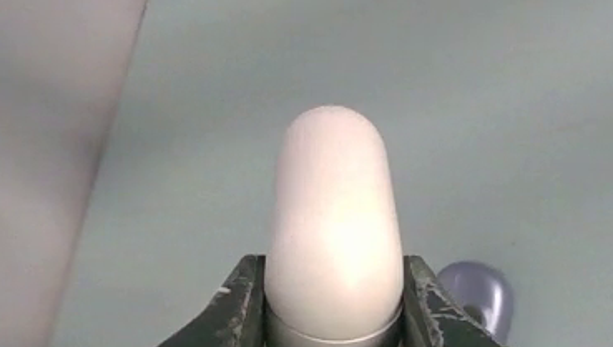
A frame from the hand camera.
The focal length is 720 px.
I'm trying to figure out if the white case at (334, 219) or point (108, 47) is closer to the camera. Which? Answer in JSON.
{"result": "white case at (334, 219)"}

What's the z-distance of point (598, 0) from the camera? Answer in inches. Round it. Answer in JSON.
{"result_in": 17}

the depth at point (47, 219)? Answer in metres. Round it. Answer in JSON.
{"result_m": 0.58}

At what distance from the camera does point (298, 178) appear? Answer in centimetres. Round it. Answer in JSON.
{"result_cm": 13}

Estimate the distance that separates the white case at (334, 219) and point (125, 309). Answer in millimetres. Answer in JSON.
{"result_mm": 442}

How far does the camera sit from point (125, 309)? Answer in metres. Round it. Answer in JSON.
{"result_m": 0.53}

